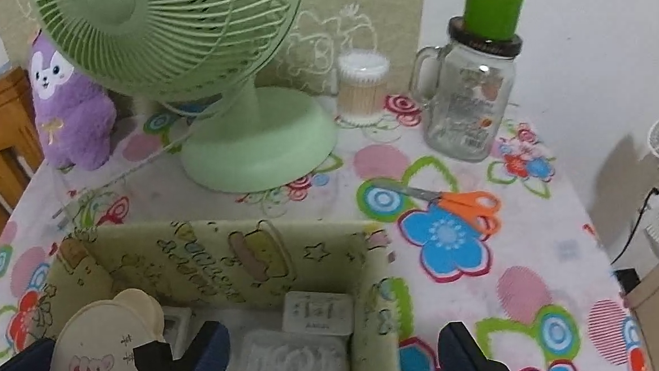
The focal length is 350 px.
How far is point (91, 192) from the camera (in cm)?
33.5
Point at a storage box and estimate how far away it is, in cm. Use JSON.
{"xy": [223, 257], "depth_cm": 19.2}
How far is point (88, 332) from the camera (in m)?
0.13
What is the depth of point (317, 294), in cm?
20.3
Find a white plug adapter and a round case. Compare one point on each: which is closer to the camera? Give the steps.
White plug adapter: at (319, 314), depth ≈ 19.6 cm
Round case: at (93, 365), depth ≈ 12.0 cm
Compare the depths: 12.0 < 19.6
Answer: round case
